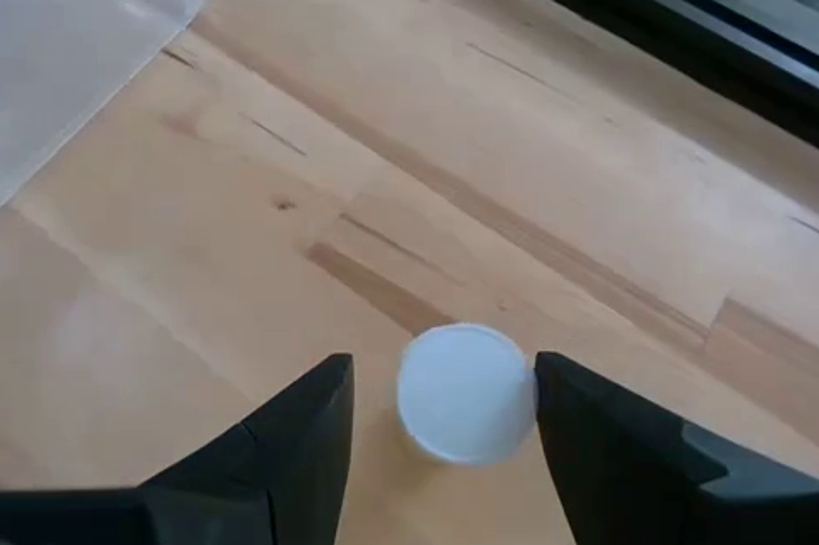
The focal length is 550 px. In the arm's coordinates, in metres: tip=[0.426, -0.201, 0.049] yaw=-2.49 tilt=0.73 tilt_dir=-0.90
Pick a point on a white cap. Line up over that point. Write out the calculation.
White cap: at (465, 395)
Spot straight below the gripper: (455, 372)
Gap right in the picture ≈ 0.000 m
Gap up in the picture ≈ -0.006 m
Picture right, in the arm's axes = (cos(yaw), sin(yaw)) = (cos(-2.49), sin(-2.49)) = (-0.795, -0.606)
Picture up, in the arm's axes = (-sin(yaw), cos(yaw)) = (0.606, -0.795)
Move = gap right × picture right + gap up × picture up = 0.000 × (-0.795, -0.606) + (-0.006) × (0.606, -0.795) = (-0.004, 0.005) m
New position = tip + move = (0.426, -0.201) + (-0.004, 0.005) = (0.422, -0.196) m
Distance to move = √((-0.004)² + 0.005²) = 0.006 m
Lined up to begin with (within 0.02 m)? 0.006 < 0.02, so yes
